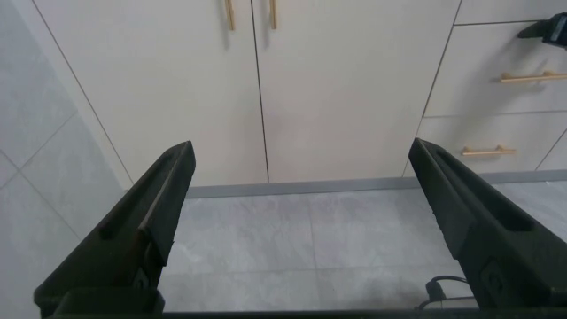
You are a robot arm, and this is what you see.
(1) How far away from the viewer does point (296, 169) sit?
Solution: 850mm from the camera.
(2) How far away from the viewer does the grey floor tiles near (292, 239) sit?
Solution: 866mm from the camera.
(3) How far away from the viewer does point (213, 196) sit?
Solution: 999mm from the camera.
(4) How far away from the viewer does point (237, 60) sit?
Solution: 608mm from the camera.
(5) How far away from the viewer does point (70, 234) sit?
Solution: 625mm from the camera.
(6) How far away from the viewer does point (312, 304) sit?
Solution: 722mm from the camera.
